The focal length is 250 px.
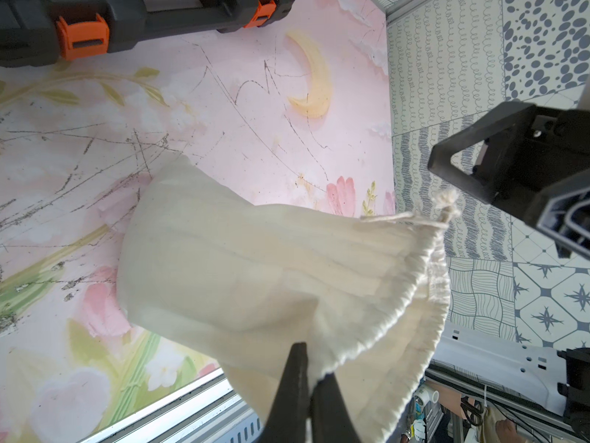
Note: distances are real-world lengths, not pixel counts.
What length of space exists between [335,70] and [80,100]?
1.519ft

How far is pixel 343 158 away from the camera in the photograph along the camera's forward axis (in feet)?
1.837

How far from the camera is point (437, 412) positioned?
0.920 meters

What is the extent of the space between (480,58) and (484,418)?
91.0 centimetres

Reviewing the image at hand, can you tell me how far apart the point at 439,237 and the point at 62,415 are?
373 millimetres

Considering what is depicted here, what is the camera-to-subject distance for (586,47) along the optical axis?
0.462 metres

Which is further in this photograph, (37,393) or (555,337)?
(555,337)

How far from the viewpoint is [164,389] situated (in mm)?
320

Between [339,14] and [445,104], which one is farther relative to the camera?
[445,104]

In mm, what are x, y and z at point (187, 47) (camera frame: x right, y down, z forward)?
(-144, -218, 335)

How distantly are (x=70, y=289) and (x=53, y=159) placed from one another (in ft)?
0.400

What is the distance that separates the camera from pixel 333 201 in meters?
0.537

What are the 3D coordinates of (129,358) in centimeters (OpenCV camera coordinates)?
(-18.7, 14.6, 29.6)

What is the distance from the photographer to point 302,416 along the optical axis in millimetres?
64

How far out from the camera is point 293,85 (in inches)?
18.13

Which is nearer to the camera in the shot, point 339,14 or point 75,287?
point 75,287

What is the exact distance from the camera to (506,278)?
0.600 m
